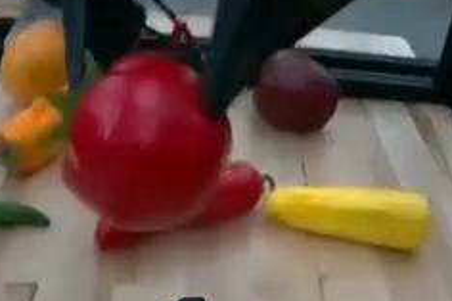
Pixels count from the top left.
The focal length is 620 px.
(1) Tallying items from right to left across the image, does the fruit seen at <297, 92> get tallied before the tomato seen at <148, 150>?
Solution: yes
(2) Moving leftward in the image from the fruit seen at <297, 92>, is the gripper heading away from or toward the tomato seen at <148, 150>?
Solution: toward
